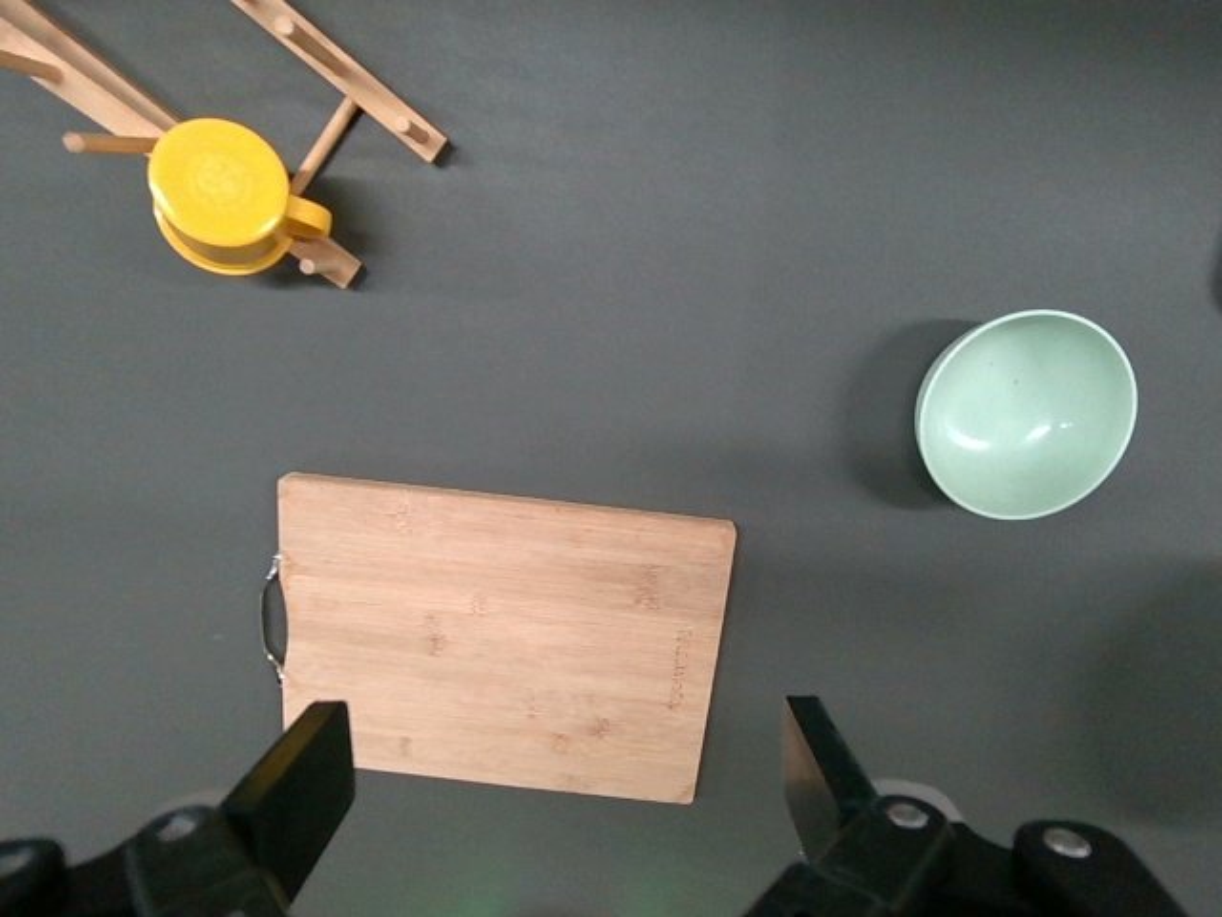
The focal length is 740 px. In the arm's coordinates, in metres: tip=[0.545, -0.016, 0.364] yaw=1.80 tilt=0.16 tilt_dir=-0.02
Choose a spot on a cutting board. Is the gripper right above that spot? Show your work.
Cutting board: pixel (516, 640)
Spot straight below the gripper: (622, 430)
Gap right in the image ~ -0.081 m
Gap up in the image ~ -0.157 m
Image right, in the arm's axes = (cos(yaw), sin(yaw)) = (cos(1.80), sin(1.80)) = (-0.227, 0.974)
Image up, in the arm's axes = (-sin(yaw), cos(yaw)) = (-0.974, -0.227)
Move = gap right * image right + gap up * image up = -0.081 * (-0.227, 0.974) + (-0.157) * (-0.974, -0.227) = (0.171, -0.043) m
New position = tip + move = (0.545, -0.016) + (0.171, -0.043) = (0.716, -0.059) m
Distance to move = sqrt(0.171**2 + (-0.043)**2) = 0.176 m
Lined up (within 0.02 m)? 0.176 >= 0.02, so no
